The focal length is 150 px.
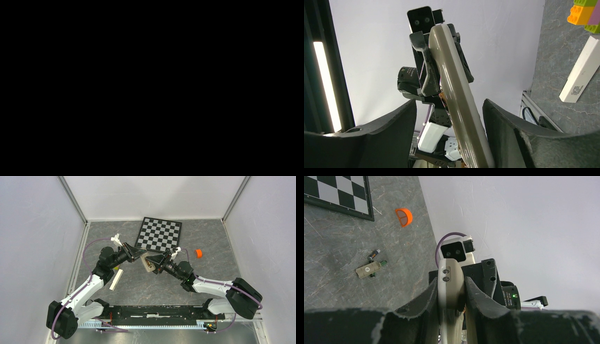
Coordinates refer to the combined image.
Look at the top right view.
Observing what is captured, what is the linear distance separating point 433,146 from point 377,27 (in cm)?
59.9

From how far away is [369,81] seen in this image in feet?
2.62

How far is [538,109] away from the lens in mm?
540

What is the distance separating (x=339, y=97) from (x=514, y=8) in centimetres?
232.9

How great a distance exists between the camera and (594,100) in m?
0.29

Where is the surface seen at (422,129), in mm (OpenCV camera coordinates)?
(-86, 137, 457)

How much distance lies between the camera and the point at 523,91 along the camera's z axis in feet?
2.29

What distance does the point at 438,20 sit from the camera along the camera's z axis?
26.6cm

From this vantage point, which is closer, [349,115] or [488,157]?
[488,157]

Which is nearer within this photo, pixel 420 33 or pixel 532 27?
pixel 420 33

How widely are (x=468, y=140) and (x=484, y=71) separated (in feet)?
2.02

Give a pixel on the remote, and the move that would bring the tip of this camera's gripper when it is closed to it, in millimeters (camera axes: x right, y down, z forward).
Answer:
(454, 80), offset (4, -20, -31)

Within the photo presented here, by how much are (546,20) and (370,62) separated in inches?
30.94

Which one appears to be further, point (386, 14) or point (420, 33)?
point (386, 14)

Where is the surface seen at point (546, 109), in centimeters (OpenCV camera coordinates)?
(30.6, 8.2, 48.2)

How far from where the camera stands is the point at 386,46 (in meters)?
0.73

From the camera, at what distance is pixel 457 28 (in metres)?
0.66

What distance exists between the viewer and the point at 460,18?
0.65 meters
